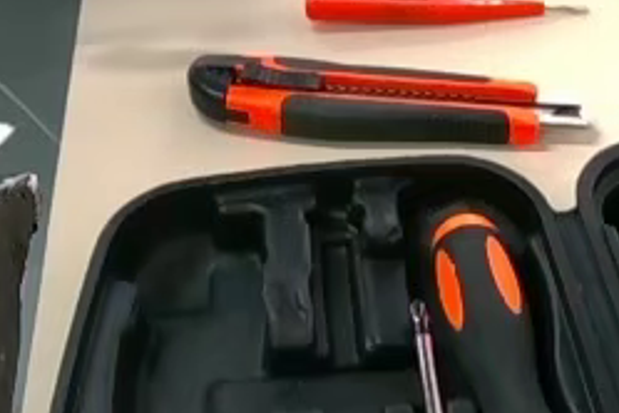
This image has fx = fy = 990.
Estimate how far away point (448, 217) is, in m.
0.313
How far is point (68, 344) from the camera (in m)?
0.270
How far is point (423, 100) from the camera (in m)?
0.376
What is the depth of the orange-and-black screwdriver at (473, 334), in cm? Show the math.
Actual size ≈ 2.6 cm
Endpoints: (436, 344), (530, 320)
Apparent size = √((530 - 436)² + (344 - 320)²) = 97 px
Distance from the camera = focal length × actual size / apparent size = 990 × 2.6 / 97 = 26.5 cm
